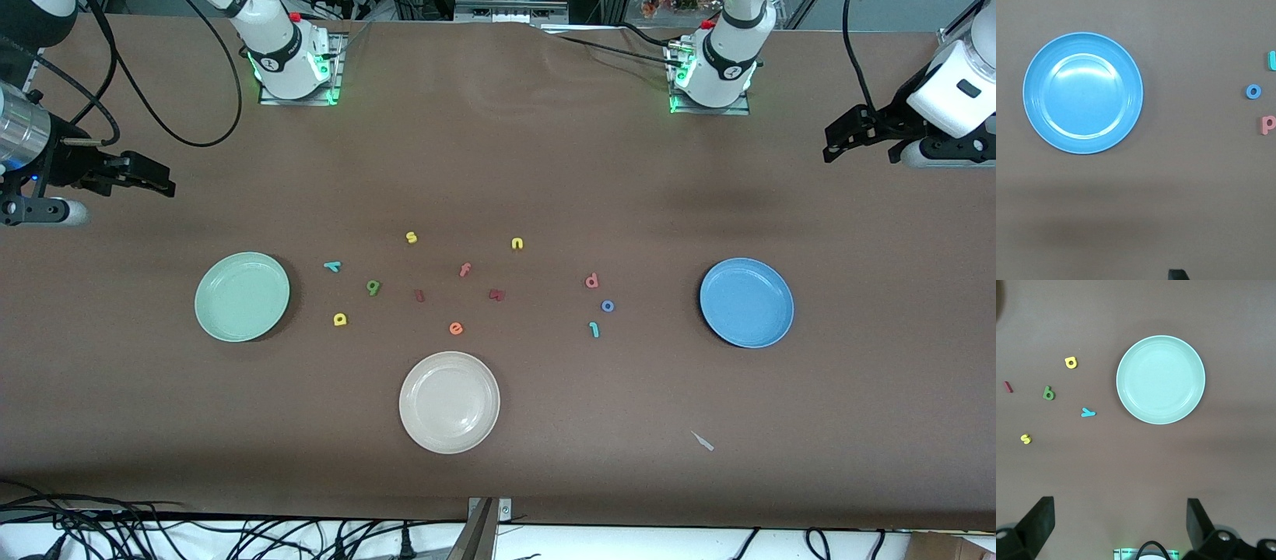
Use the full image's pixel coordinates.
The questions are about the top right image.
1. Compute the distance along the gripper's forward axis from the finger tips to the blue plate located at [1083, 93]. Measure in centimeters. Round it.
39 cm
